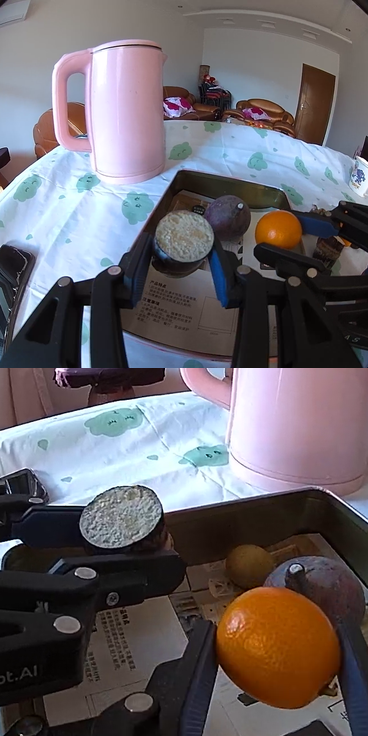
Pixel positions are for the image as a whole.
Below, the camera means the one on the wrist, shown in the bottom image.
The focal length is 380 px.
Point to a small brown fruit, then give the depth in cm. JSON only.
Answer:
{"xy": [249, 566], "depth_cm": 20.9}

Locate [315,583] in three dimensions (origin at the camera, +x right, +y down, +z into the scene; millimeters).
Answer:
(57, 14, 156)

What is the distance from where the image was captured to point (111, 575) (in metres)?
0.129

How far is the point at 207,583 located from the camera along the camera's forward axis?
0.224 metres

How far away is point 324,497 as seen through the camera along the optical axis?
0.743 feet

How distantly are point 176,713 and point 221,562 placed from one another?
16.1 cm

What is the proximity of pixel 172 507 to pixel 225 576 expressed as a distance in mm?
92

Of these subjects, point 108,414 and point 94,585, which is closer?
point 94,585

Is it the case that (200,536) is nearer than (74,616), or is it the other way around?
(74,616)

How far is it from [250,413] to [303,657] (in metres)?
0.261

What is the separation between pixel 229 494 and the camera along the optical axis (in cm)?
31.3

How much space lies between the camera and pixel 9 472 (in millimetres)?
342

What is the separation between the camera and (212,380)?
336mm

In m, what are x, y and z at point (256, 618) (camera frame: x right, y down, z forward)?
(0.020, 0.019, 0.106)

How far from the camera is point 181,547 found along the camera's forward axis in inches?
8.64

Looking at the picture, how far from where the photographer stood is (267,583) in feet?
0.580

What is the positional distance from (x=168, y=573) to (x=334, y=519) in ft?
0.430
